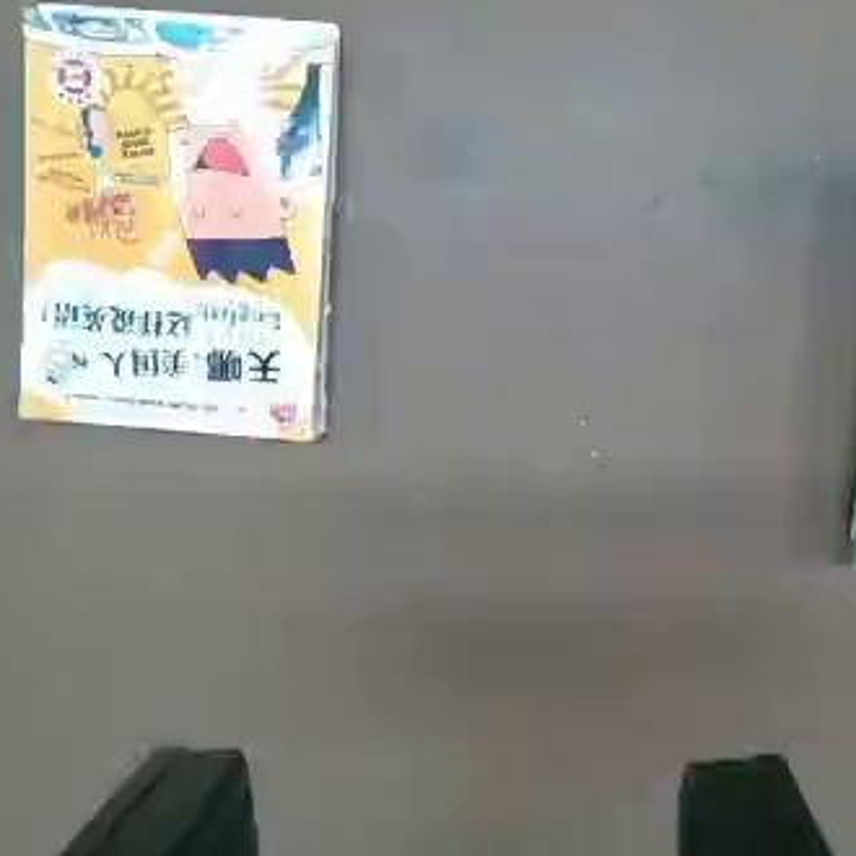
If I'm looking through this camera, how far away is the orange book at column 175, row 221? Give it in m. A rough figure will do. about 0.58 meters
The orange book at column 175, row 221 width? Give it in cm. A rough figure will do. about 18 centimeters
